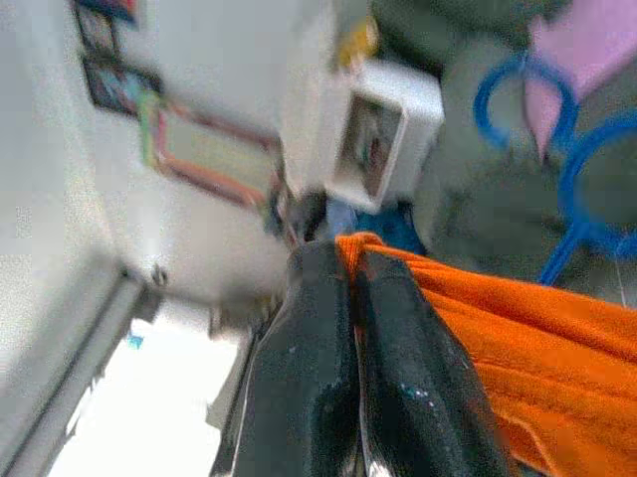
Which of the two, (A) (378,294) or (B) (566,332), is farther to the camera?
(B) (566,332)

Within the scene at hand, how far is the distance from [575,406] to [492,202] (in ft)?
3.326

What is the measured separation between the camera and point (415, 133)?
114.5cm

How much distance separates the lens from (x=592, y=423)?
0.078m

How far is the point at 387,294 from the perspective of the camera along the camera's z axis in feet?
0.232

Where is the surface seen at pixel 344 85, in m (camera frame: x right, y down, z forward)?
(0.070, -0.433, 1.133)

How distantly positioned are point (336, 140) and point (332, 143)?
0.050 feet

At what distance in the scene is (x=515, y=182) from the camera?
3.096ft

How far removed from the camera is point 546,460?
0.074 m

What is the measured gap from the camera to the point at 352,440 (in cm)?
6.2

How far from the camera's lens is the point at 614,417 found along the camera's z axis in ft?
0.256

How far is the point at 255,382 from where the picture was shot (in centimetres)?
6.4

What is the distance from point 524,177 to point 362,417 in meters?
0.997

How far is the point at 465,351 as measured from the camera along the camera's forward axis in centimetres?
6.7

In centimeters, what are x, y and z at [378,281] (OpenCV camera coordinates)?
(1.1, 0.8, 7.5)

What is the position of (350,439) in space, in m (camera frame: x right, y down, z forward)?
(0.005, 0.031, 0.062)

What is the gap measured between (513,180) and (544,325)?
951mm

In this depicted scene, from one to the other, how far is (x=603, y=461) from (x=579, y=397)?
0.037 feet
